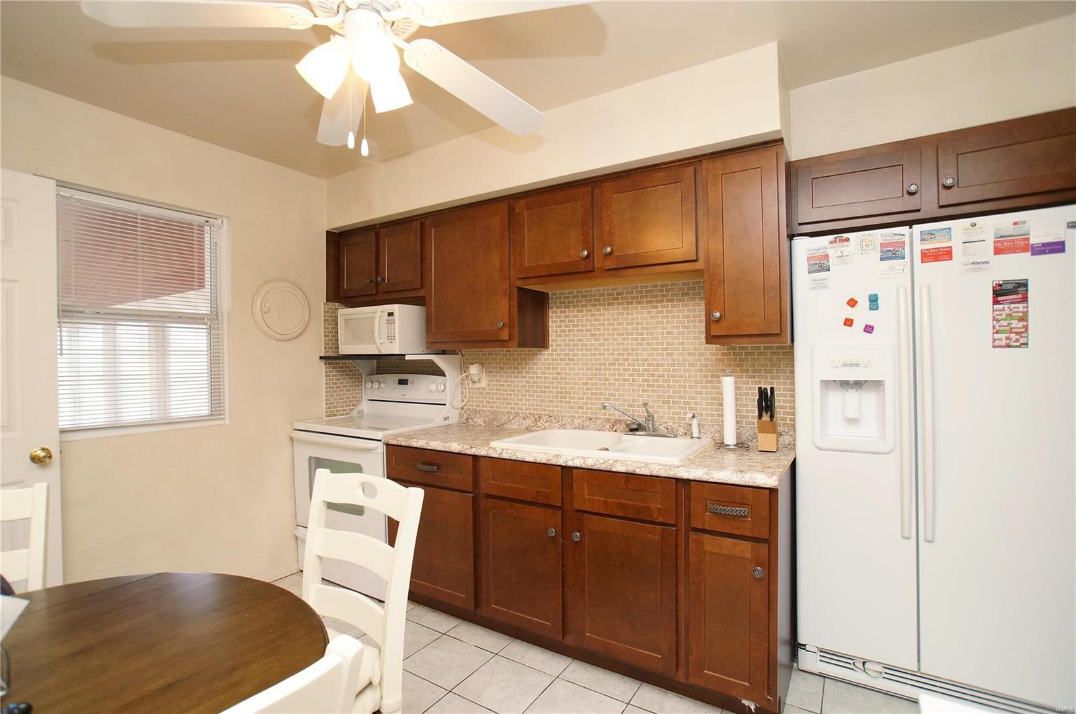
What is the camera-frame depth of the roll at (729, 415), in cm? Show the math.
Edge pixels: (727, 373), (730, 448)
Physical size parallel to the image plane ~ 33.5 cm
Size in pixels = sqrt((730 - 727)**2 + (448 - 373)**2) = 75 px
Focal length ~ 480 px
Distance from the camera = focal length * physical size / size in pixels = 480 * 33.5 / 75 = 214.4 cm
